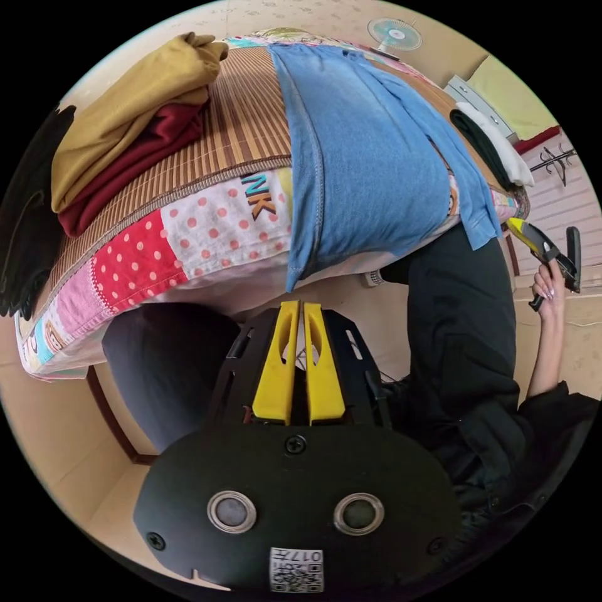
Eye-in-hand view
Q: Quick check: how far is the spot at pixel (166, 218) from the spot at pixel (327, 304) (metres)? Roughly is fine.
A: 0.86
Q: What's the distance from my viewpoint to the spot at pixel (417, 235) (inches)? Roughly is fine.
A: 11
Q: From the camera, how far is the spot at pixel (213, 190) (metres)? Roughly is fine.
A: 0.16
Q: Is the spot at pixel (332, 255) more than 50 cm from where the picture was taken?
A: no
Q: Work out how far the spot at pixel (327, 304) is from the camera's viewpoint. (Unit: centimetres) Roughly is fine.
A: 96
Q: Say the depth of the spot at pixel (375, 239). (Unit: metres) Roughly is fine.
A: 0.27
